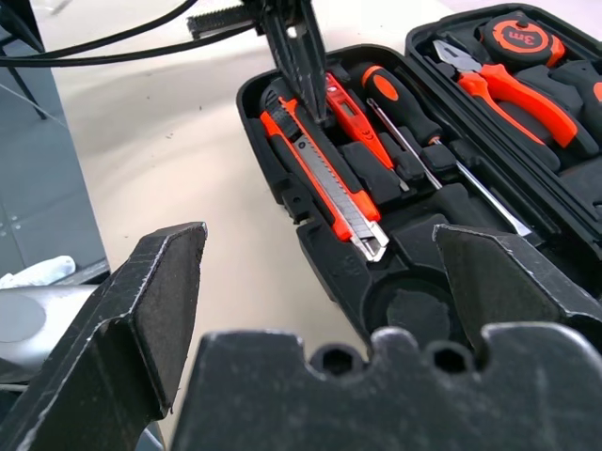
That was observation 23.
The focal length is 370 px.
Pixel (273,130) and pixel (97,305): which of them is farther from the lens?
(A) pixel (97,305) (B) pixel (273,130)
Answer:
B
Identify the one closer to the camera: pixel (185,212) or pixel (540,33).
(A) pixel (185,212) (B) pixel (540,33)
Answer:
A
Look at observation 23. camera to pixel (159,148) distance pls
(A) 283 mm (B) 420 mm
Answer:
A
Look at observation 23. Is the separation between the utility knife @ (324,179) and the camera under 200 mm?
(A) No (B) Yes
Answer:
A
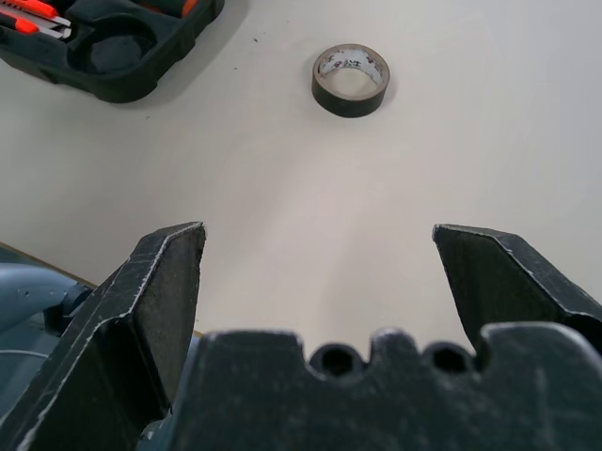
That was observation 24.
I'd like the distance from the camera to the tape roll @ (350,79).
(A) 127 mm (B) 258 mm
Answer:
B
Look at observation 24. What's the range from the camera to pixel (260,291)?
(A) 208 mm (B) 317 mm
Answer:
A
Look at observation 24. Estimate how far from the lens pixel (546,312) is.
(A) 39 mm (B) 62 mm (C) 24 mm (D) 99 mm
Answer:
B
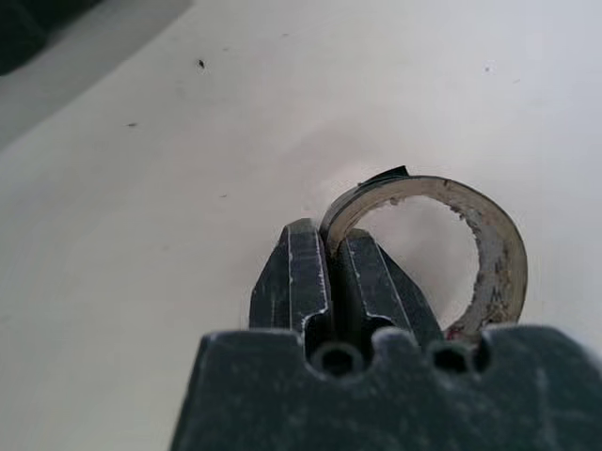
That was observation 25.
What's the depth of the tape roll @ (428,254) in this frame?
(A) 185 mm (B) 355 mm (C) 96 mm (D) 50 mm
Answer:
C
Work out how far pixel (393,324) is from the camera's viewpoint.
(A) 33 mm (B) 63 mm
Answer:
B
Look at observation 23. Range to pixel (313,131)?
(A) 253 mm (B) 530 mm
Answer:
A
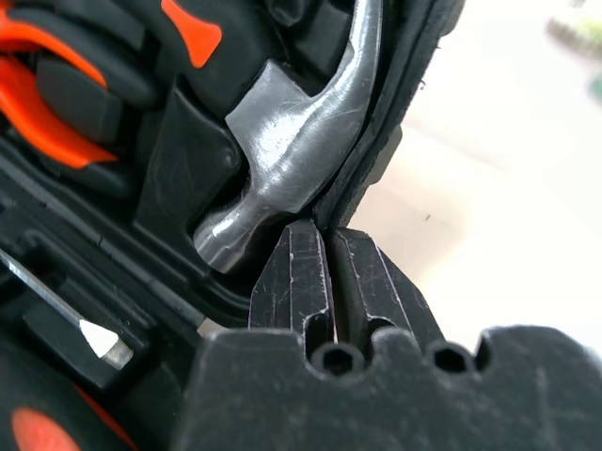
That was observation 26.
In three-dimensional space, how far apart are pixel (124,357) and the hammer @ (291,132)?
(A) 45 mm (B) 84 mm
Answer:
B
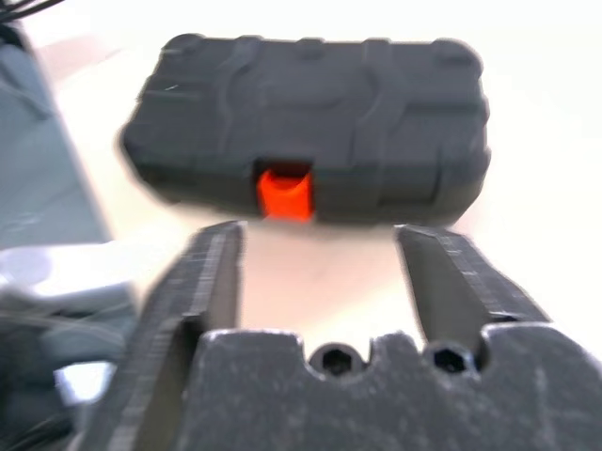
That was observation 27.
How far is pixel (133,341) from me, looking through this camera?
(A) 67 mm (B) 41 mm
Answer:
A
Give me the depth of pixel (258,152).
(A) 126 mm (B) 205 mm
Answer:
B
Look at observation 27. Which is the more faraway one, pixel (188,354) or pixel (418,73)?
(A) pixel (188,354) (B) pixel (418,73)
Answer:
B
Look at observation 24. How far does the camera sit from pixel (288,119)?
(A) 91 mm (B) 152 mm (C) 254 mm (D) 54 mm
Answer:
C
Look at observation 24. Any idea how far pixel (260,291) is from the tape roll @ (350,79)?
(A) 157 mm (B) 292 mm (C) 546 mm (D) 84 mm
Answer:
A
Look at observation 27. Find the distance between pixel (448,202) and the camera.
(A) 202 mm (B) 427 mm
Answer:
A
